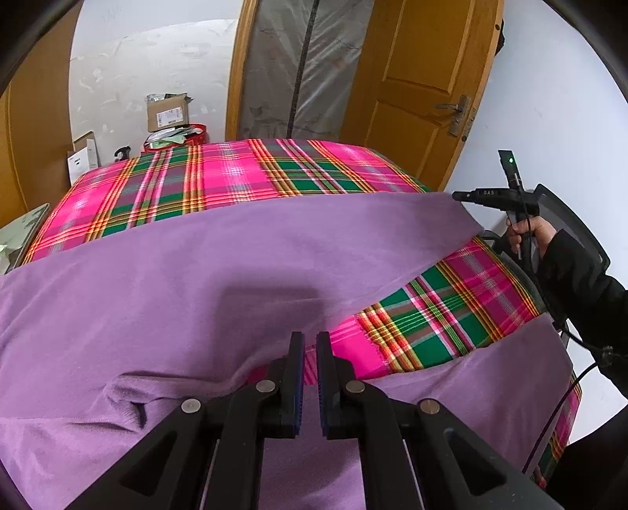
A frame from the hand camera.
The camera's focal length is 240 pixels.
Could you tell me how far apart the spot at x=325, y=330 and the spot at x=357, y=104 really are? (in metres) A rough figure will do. Somewhere around 1.64 m.
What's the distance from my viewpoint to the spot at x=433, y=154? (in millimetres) The spot at x=433, y=154 sits about 835 mm away.
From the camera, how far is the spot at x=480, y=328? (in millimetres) Looks like 216 mm.
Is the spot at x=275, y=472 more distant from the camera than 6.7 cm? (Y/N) Y.
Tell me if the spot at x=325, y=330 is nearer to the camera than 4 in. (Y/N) N.
